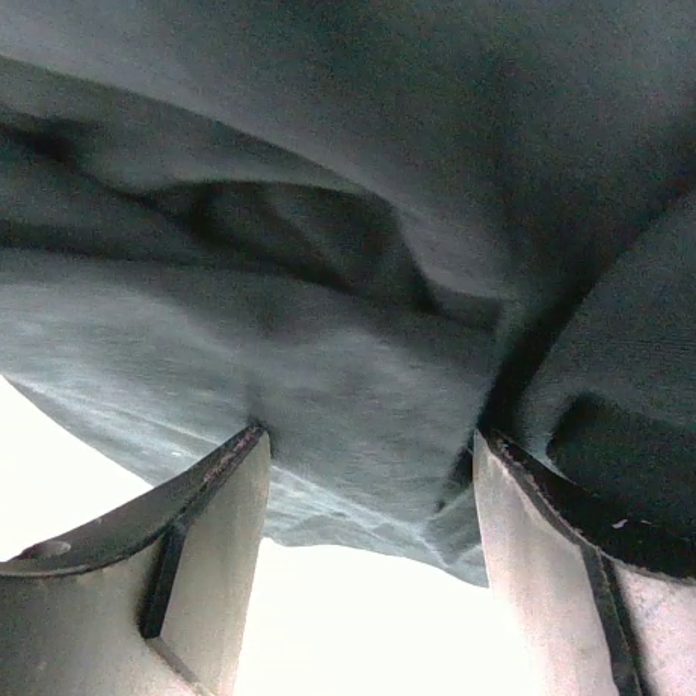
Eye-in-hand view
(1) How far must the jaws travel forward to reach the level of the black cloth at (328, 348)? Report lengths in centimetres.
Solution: 0.8 cm
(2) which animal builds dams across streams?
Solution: The beaver
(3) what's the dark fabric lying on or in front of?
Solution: The dark fabric is in front of a bright white background.
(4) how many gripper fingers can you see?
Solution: Two gripper fingers are visible.
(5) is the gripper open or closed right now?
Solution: It's open, with a clear gap between the two fingers.
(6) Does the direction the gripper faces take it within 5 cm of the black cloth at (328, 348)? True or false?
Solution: true
